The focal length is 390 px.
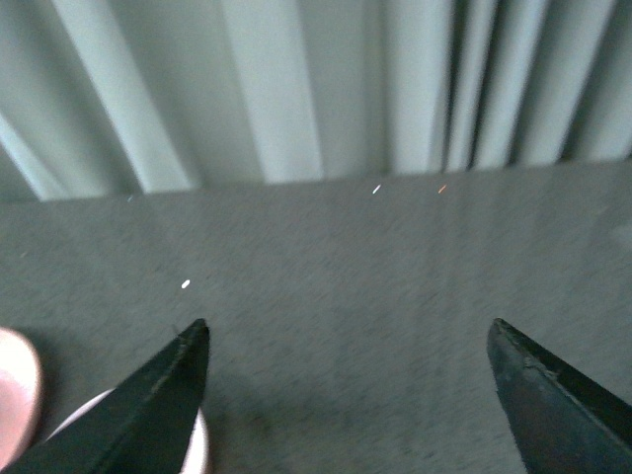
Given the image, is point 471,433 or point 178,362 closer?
point 178,362

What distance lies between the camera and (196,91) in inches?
19.99

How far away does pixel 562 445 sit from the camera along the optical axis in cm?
7.4

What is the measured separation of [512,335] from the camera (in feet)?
0.294

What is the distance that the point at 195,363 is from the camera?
87mm

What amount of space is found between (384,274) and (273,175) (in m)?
0.244

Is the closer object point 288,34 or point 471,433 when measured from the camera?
point 471,433

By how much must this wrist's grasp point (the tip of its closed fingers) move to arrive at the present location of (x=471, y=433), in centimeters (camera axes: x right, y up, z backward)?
(10.6, -11.8, -18.6)

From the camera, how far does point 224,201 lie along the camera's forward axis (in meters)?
0.566

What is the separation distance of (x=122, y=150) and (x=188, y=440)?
578mm

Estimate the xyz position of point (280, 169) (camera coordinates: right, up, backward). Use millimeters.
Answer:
(-51, 104, -564)

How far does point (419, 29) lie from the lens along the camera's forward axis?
1.322 ft

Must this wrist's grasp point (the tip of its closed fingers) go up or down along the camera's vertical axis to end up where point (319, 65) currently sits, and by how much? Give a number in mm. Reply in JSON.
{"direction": "up", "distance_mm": 225}

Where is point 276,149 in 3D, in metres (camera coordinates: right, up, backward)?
(-0.054, 0.127, -0.541)

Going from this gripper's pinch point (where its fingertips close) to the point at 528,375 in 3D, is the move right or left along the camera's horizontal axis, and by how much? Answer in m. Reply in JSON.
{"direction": "right", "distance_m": 0.037}

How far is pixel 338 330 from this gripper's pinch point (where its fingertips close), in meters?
0.278

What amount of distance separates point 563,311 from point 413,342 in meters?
0.143

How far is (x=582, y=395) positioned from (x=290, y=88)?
459 mm

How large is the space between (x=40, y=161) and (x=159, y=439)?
62.9 cm

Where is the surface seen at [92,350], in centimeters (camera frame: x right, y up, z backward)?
(-22.2, -10.7, -38.6)

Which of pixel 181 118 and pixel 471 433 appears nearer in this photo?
pixel 471 433

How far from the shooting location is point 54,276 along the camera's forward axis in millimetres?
480

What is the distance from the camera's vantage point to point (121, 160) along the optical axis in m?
0.594

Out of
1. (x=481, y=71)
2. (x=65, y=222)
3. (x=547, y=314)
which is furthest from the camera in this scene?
(x=65, y=222)

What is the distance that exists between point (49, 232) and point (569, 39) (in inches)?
27.34

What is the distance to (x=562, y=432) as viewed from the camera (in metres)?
0.074

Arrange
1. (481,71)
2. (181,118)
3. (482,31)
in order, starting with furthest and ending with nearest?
(181,118) → (481,71) → (482,31)
